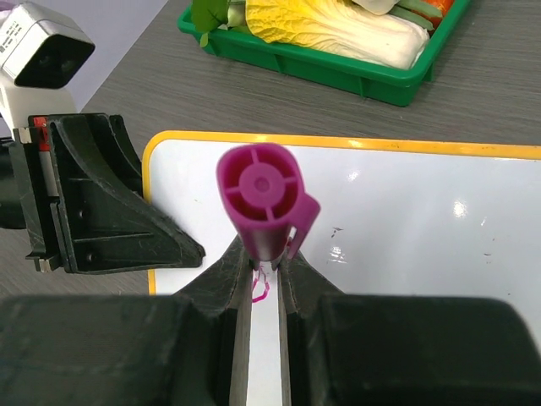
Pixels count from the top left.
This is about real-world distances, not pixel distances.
* **distance from the spot at pixel (x=463, y=110) to the spot at pixel (x=460, y=225):** 25.5 centimeters
* **farther item, the spot at pixel (x=463, y=110) vs the spot at pixel (x=30, y=271):** The spot at pixel (x=30, y=271)
* **the spot at pixel (x=381, y=220) / the spot at pixel (x=463, y=234) distance:** 3.7 centimeters
* **camera range to the spot at pixel (x=460, y=225):** 15.3 centimeters
